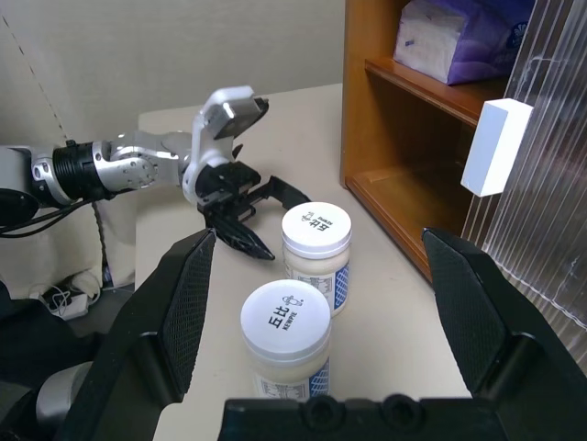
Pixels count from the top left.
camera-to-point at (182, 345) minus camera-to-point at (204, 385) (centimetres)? -18.4
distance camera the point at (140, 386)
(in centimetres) 6.9
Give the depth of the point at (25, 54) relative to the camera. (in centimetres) 78.8
